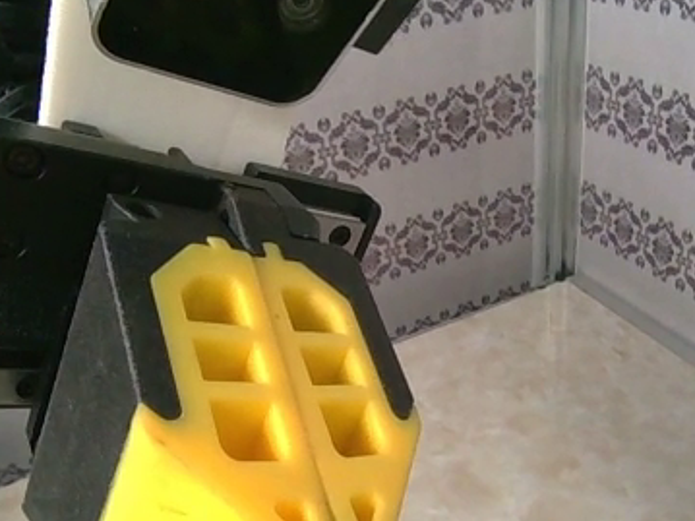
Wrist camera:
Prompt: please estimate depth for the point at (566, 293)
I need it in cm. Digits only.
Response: 87

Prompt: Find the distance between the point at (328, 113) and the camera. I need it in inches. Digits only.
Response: 30

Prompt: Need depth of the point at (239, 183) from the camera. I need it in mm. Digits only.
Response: 153

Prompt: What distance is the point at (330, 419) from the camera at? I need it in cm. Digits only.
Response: 12

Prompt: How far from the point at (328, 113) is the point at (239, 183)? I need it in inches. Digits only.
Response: 25

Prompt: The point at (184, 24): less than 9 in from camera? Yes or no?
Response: yes

